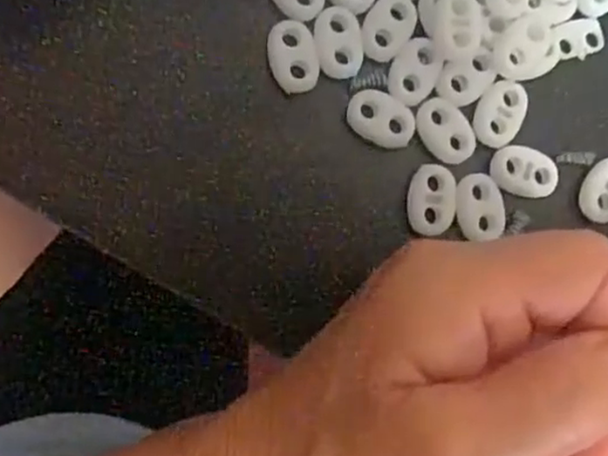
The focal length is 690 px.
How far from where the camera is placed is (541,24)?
0.734 ft

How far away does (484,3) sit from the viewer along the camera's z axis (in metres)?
0.225

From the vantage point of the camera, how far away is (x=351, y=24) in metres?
0.221

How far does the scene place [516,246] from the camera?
0.159 meters

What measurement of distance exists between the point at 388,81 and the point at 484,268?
0.088m

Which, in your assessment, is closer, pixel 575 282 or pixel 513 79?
pixel 575 282

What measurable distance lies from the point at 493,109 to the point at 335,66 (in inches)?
2.12

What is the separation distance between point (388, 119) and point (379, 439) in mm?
109

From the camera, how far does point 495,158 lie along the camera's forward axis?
0.751 feet

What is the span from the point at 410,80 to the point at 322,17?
35 mm

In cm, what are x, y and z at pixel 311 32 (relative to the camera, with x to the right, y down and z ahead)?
(0.2, -6.2, 21.8)

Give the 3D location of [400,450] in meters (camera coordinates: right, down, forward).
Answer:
(0.020, 0.046, 0.144)

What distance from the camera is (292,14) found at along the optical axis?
0.219 m

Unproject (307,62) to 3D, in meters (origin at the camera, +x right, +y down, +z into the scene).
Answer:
(0.001, -0.052, 0.216)

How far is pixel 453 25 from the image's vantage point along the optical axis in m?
0.218

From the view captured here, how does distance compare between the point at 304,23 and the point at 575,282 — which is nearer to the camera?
the point at 575,282

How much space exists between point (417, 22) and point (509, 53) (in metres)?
0.031

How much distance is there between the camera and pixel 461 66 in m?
0.224

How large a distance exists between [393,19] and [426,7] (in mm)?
13

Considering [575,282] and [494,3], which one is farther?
[494,3]

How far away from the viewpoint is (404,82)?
0.224 meters
